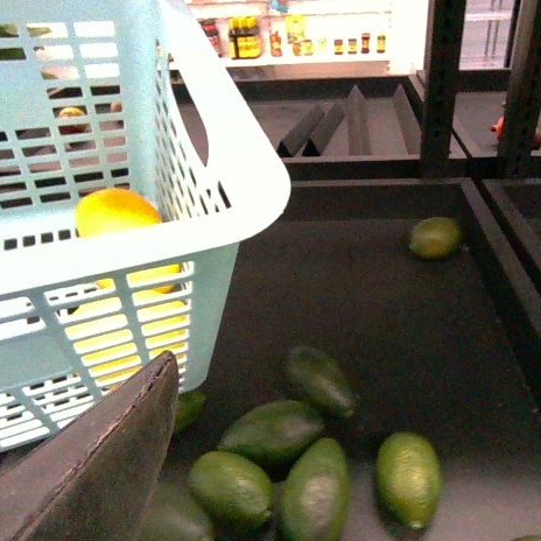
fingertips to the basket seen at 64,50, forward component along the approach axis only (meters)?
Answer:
0.302
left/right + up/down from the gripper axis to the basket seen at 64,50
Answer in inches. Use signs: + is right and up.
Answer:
-8.2, 1.5
